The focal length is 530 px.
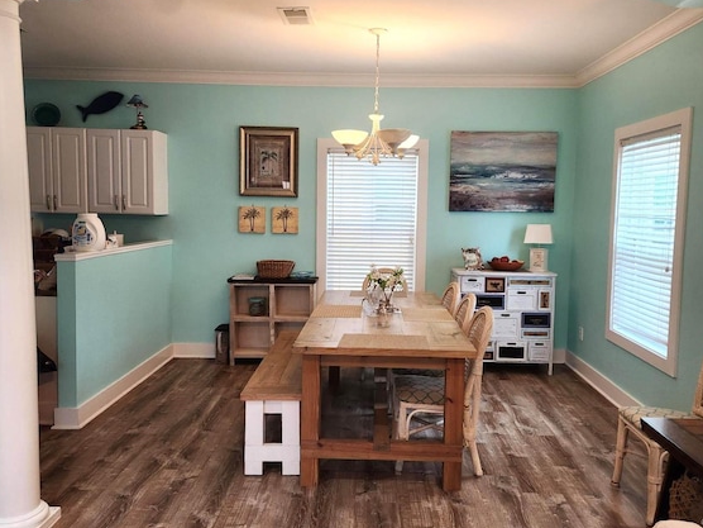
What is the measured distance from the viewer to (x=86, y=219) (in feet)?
12.4

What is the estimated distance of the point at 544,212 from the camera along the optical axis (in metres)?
5.01

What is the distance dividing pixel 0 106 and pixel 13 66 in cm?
18

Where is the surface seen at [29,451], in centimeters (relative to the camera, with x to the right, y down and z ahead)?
(-142, 83, 242)

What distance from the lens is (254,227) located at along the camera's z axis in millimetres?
5185

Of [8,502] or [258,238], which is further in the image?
[258,238]

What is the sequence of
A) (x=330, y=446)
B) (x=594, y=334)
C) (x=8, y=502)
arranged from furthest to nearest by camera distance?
(x=594, y=334), (x=330, y=446), (x=8, y=502)

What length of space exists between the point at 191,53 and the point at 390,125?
1870mm

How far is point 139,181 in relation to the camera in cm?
486

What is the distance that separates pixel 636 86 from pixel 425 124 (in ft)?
6.12

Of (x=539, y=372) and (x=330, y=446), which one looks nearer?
(x=330, y=446)

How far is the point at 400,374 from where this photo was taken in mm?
3386

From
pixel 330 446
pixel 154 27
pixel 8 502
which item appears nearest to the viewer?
pixel 8 502

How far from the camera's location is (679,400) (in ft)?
10.6

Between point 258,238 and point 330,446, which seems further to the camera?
point 258,238

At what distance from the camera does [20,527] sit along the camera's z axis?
2397mm

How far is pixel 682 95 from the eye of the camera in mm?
3201

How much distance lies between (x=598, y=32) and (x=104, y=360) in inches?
167

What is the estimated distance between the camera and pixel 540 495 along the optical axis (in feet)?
9.04

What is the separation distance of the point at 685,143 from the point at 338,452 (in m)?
2.75

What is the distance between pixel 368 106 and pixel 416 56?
850 mm

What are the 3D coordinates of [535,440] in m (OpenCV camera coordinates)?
(1.20, 1.14, 3.43)

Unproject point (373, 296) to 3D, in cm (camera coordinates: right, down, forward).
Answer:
(15, 21, 342)
